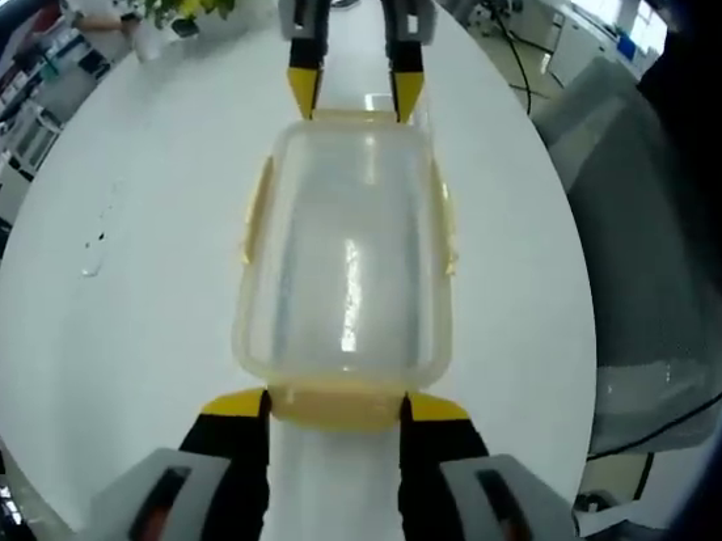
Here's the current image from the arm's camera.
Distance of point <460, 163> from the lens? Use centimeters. 26.9
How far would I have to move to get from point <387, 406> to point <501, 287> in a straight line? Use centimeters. 16.6
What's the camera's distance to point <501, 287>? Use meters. 0.224
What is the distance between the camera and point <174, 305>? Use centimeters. 21.6
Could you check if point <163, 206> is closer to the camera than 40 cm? yes
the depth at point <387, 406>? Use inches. 4.3
